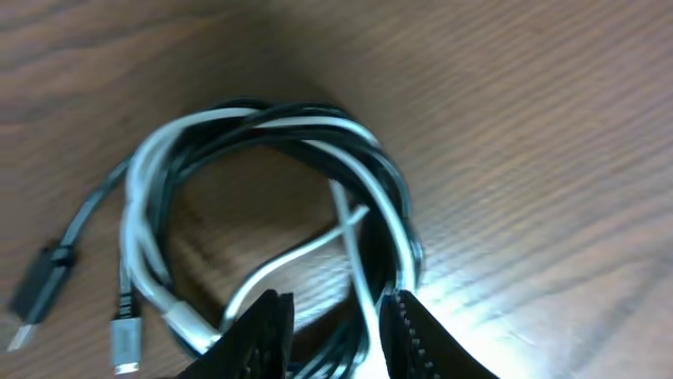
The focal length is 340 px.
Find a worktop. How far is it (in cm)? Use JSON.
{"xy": [547, 116], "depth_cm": 14.6}
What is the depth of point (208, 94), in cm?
14.1
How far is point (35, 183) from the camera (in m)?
0.141
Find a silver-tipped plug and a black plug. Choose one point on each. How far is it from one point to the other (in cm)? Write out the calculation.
Silver-tipped plug: pixel (124, 344), depth ~ 14.1 cm
Black plug: pixel (38, 288), depth ~ 13.7 cm
Gap in the image plane ~ 4.1 cm
Depth gap = 14.1 - 13.7 = 0.4 cm
Distance = sqrt(gap in the image plane**2 + depth gap**2) = sqrt(4.1**2 + 0.4**2) = 4.1 cm
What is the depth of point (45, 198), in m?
0.141
